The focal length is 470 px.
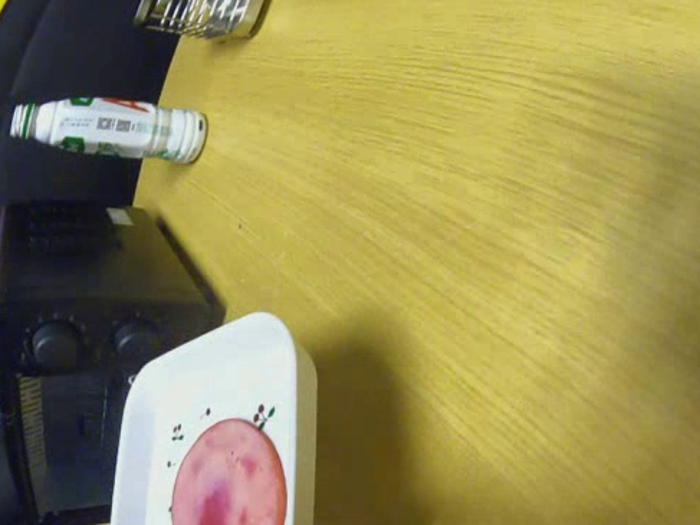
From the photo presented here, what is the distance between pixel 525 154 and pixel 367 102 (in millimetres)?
121

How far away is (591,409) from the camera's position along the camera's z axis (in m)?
0.165

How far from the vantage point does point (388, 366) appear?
0.832 ft

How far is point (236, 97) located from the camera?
0.418 meters

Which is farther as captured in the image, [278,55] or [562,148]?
[278,55]

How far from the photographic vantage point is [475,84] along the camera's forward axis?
221mm

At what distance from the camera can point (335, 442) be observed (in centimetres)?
27.9

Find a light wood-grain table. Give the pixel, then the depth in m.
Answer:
(555, 246), 0.187 m

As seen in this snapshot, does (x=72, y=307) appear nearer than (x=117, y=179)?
Yes

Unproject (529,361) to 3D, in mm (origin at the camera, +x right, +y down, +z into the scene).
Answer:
(79, 46, 191)

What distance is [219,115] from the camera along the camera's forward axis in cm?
44.7

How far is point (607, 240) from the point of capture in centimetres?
16.9

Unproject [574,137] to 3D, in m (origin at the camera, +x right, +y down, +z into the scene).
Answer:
(0.097, -0.066, 0.181)

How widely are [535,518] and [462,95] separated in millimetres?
236

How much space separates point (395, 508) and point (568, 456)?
115mm

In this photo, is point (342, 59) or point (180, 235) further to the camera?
point (180, 235)

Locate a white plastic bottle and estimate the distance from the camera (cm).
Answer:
(108, 128), 38.6 cm

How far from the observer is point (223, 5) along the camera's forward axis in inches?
14.57

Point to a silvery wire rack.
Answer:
(200,2)

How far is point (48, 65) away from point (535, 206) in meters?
0.770

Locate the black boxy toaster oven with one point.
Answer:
(68,354)

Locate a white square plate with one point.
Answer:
[189,420]
